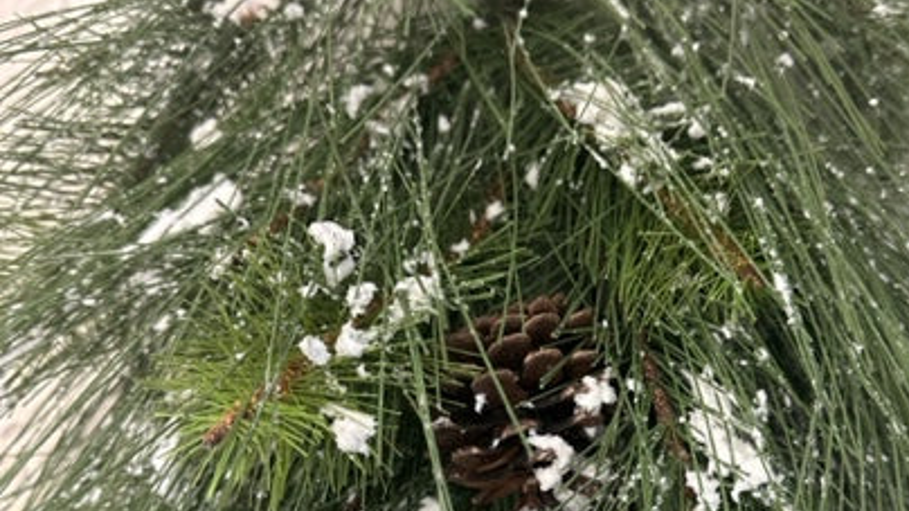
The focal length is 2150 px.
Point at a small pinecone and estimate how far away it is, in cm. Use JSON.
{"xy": [523, 401], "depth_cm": 61.6}
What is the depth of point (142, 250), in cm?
61.6
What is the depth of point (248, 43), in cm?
70.7
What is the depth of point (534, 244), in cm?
65.9
